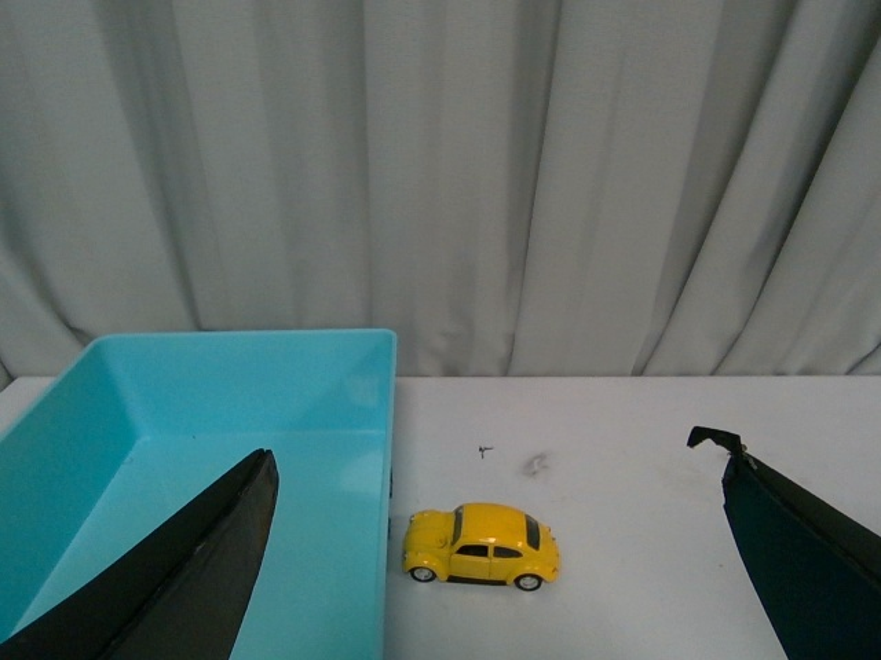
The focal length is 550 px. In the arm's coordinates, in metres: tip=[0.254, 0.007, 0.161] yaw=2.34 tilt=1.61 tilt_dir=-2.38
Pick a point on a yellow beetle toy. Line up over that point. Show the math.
Yellow beetle toy: at (482, 547)
Spot straight below the gripper: below the image
Error right in the image ≈ 0.025 m
Error up in the image ≈ 0.168 m
Image right, in the arm's axes = (cos(yaw), sin(yaw)) = (cos(2.34), sin(2.34)) = (-0.696, 0.718)
Image up, in the arm's axes = (-sin(yaw), cos(yaw)) = (-0.718, -0.696)
Move = error right × image right + error up × image up = 0.025 × (-0.696, 0.718) + 0.168 × (-0.718, -0.696) = (-0.138, -0.099) m
Target = tip + move = (0.254, 0.007) + (-0.138, -0.099) = (0.116, -0.092) m
Length of the move = √((-0.138)² + (-0.099)²) = 0.170 m
Lined up before the move (within 0.02 m)? 0.170 ≥ 0.02, so no
